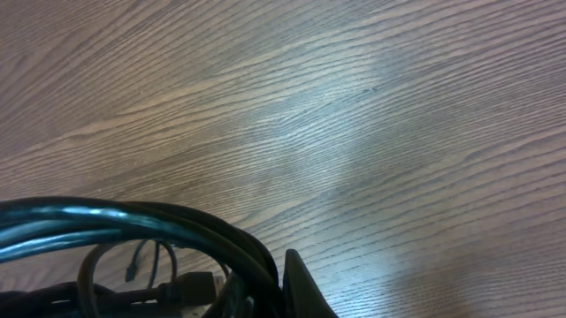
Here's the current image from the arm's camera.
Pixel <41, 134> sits 381 mm from the camera.
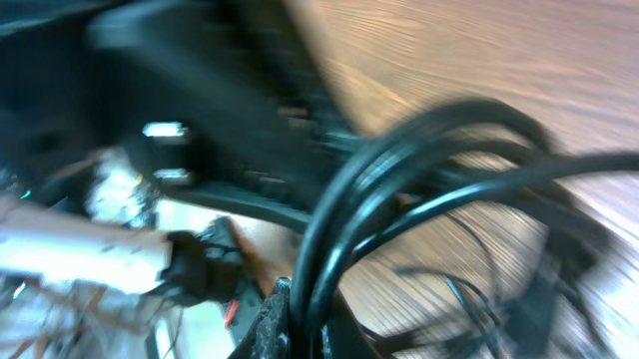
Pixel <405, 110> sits 485 mm from the camera.
